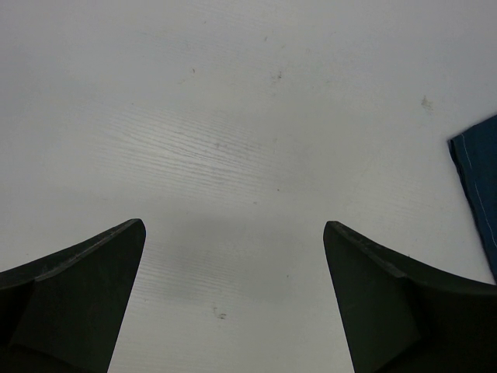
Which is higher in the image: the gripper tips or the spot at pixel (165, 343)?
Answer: the gripper tips
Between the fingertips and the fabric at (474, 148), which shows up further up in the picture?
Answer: the fabric at (474, 148)
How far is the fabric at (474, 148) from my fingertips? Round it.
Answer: about 0.38 metres
